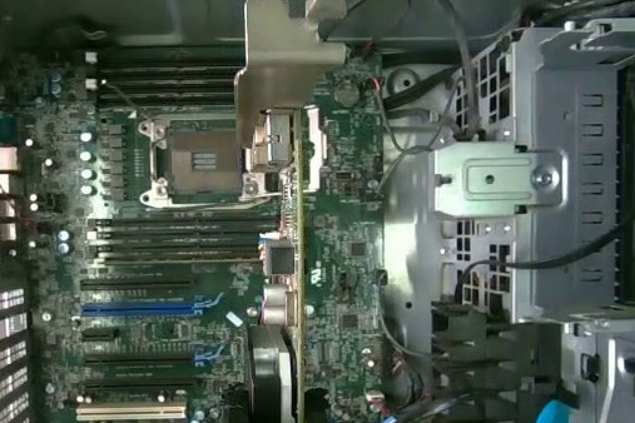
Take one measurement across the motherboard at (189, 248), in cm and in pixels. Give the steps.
Actual span ≈ 29.4 cm
Edge pixels: (12, 253), (381, 244)
Span in the image = √((381 − 12)² + (253 − 244)²) = 369 px
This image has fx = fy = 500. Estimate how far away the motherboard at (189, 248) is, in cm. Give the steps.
Distance from the camera = focal length × actual span ÷ span in the image = 500 × 29.4 ÷ 369 = 39.8 cm
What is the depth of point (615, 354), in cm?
29.9
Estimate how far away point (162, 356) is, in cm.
39.7
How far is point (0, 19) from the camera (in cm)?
33.0
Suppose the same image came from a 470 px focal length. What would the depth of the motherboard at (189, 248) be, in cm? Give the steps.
Distance from the camera = focal length × actual span ÷ span in the image = 470 × 29.4 ÷ 369 = 37.4 cm
